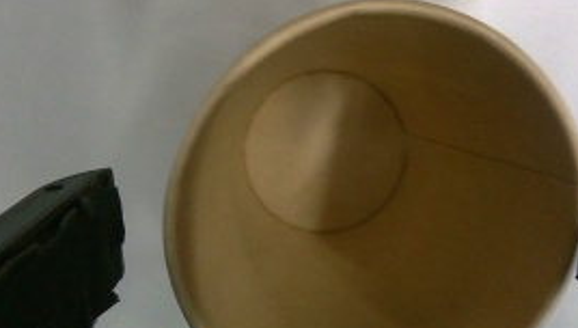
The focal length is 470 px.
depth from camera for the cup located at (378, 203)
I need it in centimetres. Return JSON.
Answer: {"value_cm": 15.5}
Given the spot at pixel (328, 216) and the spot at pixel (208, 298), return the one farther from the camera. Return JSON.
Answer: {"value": "spot at pixel (328, 216)"}
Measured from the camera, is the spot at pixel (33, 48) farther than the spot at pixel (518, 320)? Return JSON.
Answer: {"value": true}
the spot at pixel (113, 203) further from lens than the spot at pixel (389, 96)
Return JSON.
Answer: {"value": false}
